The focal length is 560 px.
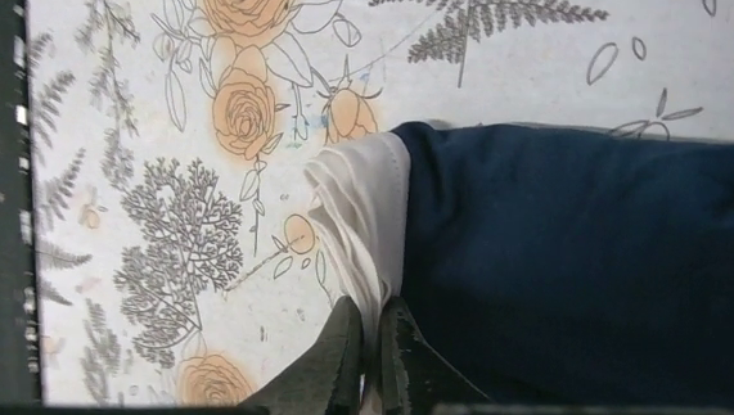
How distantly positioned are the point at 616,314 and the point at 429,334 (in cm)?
4.4

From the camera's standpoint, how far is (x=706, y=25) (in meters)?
0.118

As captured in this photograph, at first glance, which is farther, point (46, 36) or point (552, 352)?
point (46, 36)

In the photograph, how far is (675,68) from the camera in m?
0.121

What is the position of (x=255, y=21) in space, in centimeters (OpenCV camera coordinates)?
(-3.4, -5.7, 17.5)

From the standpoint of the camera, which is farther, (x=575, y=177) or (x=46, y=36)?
(x=46, y=36)

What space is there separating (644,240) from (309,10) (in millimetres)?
110

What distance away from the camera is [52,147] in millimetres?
232

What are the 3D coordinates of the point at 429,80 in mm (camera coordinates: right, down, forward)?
(17, -33, 149)

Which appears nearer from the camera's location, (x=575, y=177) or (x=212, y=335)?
(x=575, y=177)

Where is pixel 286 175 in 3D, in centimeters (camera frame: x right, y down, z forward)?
(-2.5, -1.0, 17.6)

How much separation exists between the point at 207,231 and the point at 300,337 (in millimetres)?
50

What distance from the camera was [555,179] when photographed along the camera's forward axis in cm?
12.7

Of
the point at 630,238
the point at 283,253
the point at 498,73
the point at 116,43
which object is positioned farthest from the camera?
the point at 116,43

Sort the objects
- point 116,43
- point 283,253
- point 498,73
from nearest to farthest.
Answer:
1. point 498,73
2. point 283,253
3. point 116,43

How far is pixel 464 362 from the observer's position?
13.6 centimetres

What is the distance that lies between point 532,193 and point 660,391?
0.052m

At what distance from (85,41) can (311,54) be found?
0.103m

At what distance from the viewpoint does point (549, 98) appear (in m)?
0.135

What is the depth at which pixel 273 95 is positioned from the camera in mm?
175

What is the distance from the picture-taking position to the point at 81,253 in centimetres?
23.0

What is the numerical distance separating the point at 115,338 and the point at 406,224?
0.151 m

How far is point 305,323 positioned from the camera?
0.178 m
